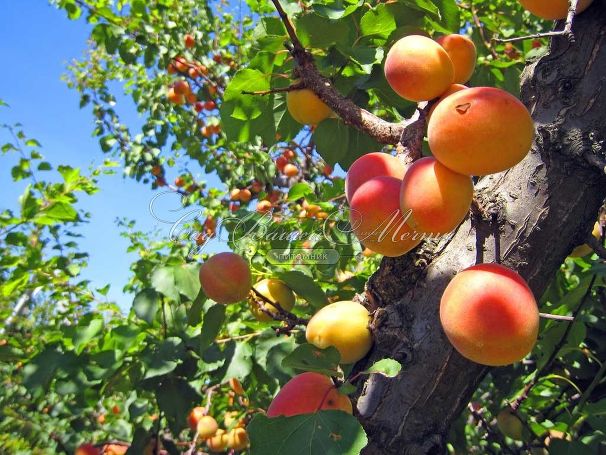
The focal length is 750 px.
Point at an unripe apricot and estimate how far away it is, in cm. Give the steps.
Location: (480, 131)
Edges: (427, 135), (533, 127)
Size in the image = √((533 - 427)² + (135 - 127)²) = 106 px
Real size ≈ 4.8 cm
Depth = focal length × real size / size in the image = 750 × 4.8 / 106 = 34.0 cm
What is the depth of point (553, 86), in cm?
36.1
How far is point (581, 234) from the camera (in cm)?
35.7
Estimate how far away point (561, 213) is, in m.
0.35
